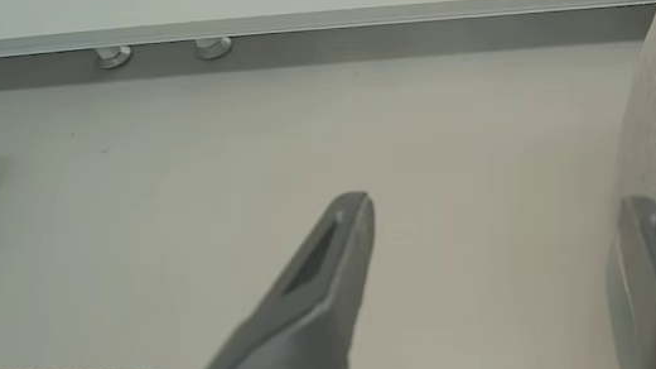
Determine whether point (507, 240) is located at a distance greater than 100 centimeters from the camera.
no
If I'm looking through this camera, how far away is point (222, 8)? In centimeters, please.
61.9 centimeters
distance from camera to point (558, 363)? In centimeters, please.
41.6 centimeters
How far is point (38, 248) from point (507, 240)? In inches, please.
16.1 inches
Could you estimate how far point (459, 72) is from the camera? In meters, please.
0.619 meters
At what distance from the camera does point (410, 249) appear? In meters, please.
0.505 meters
